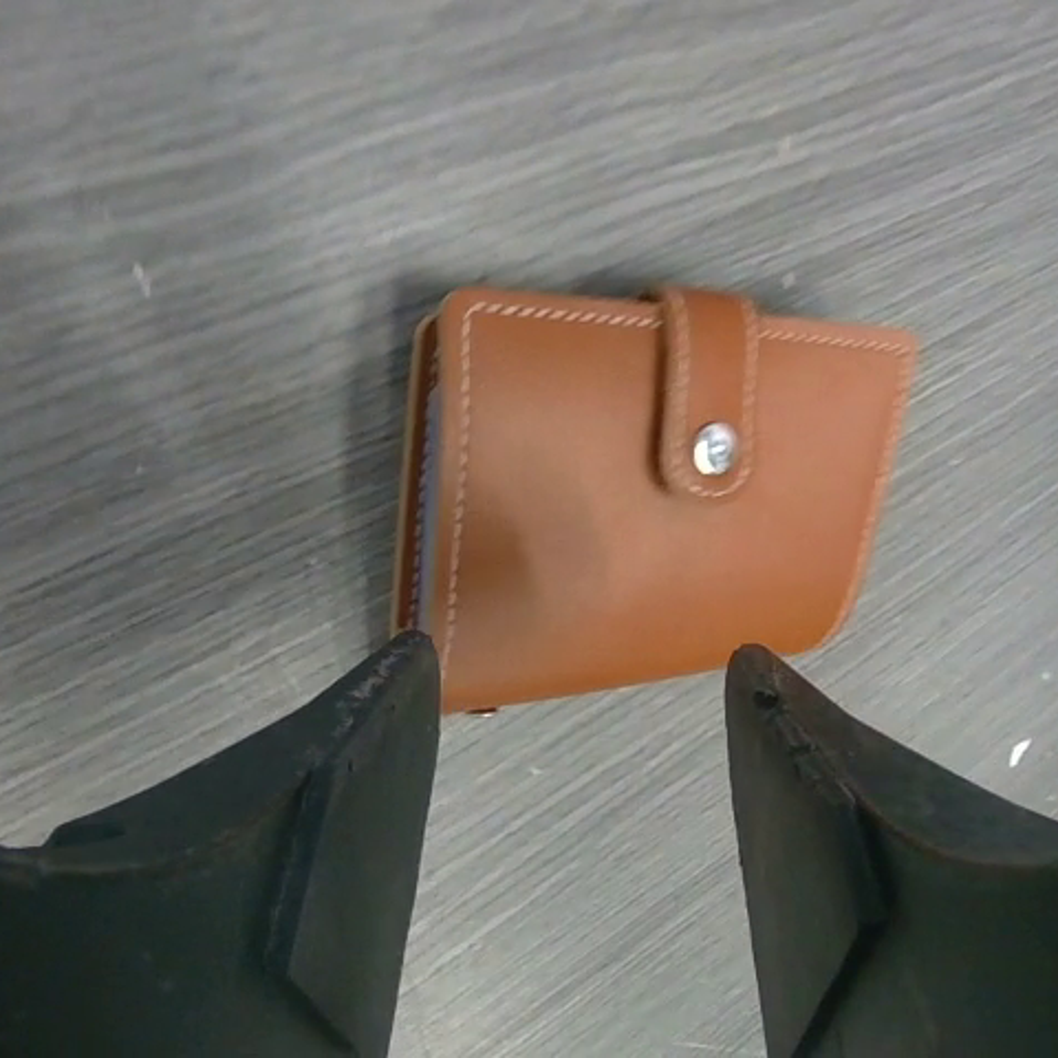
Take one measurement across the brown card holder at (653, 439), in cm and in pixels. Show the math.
Real size ≈ 7.6 cm
Edge pixels: (638, 681), (668, 290)
Size in the image = √((668 − 638)² + (681 − 290)²) = 392 px
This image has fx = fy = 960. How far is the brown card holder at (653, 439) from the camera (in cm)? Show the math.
Distance = focal length × real size / size in the image = 960 × 7.6 / 392 = 18.6 cm
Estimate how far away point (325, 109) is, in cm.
14.6
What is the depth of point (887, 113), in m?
0.208
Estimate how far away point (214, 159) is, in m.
0.140
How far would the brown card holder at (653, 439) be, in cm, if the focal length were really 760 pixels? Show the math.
Distance = focal length × real size / size in the image = 760 × 7.6 / 392 = 14.7 cm
